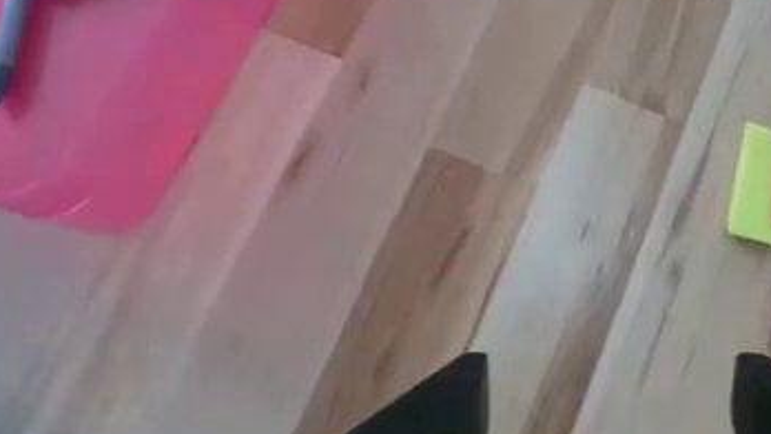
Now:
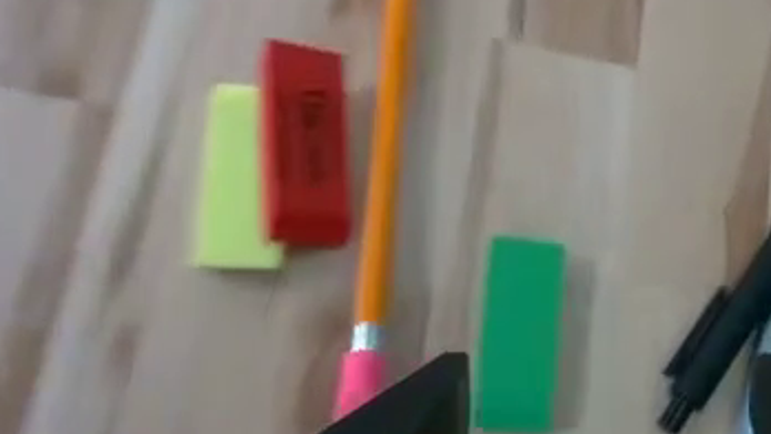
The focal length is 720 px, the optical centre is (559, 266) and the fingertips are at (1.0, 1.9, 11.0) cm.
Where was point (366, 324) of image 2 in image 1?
out of view
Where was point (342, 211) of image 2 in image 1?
out of view
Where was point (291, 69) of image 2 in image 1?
out of view
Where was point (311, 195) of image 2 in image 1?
out of view
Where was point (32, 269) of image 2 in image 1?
[630, 212]
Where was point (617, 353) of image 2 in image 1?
out of view
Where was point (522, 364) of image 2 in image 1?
out of view
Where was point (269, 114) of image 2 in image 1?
out of view
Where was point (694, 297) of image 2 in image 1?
out of view
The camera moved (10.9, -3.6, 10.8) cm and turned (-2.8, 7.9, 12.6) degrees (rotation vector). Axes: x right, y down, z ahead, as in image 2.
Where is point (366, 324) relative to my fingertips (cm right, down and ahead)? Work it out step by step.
Same point in image 1: out of view, so can't triangulate
Estimated depth ≈ 17.4 cm
Right of the camera = (x - centre x) × depth / focal length = (366 - 559) × 17.4 / 720 = -4.7 cm
Down from the camera = (y - centre y) × depth / focal length = (324 - 266) × 17.4 / 720 = 1.4 cm
Offset = (right, down, depth) - fingertips = (-4.7, 1.4, 17.4) - (1.0, 1.9, 11.0) = (-5.7, -0.5, 6.4) cm
Between the fingers? no
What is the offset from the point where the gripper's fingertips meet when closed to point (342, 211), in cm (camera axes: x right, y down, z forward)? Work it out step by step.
Same point in image 1: out of view, so can't triangulate
Estimated depth ≈ 17.7 cm
Right of the camera = (x - centre x) × depth / focal length = (342 - 559) × 17.7 / 720 = -5.3 cm
Down from the camera = (y - centre y) × depth / focal length = (211 - 266) × 17.7 / 720 = -1.4 cm
Offset = (right, down, depth) - fingertips = (-5.3, -1.4, 17.7) - (1.0, 1.9, 11.0) = (-6.3, -3.3, 6.7) cm
Between the fingers? no
